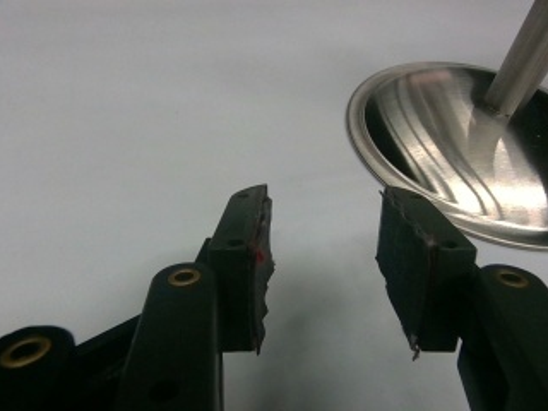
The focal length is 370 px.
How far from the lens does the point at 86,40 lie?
24.8 centimetres

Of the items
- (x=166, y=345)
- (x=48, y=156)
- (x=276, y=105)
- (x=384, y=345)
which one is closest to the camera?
(x=166, y=345)

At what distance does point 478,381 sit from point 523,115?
0.18 m

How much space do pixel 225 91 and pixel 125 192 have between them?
0.09 m

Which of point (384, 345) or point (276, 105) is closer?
point (384, 345)

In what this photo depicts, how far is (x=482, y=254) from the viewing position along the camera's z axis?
143 millimetres

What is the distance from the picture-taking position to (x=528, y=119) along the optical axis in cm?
19.2

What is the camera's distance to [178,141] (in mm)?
184

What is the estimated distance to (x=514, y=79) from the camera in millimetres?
162

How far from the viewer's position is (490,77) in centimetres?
21.8

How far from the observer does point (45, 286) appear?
132 mm

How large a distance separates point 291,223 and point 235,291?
80 millimetres

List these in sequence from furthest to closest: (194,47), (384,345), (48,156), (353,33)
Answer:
(353,33)
(194,47)
(48,156)
(384,345)

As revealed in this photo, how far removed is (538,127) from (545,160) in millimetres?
24

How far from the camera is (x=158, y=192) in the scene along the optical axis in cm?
16.2

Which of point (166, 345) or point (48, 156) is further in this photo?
point (48, 156)

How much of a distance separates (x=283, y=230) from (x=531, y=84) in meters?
0.13

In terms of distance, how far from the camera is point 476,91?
20.9 cm

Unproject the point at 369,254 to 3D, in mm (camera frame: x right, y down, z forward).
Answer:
(37, 19, 143)

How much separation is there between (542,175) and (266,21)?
0.21m

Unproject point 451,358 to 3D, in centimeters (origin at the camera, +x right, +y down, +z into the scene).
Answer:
(5.7, 4.9, 11.6)

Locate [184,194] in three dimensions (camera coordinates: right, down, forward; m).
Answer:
(-0.038, -0.005, 0.162)

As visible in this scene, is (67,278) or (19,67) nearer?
(67,278)
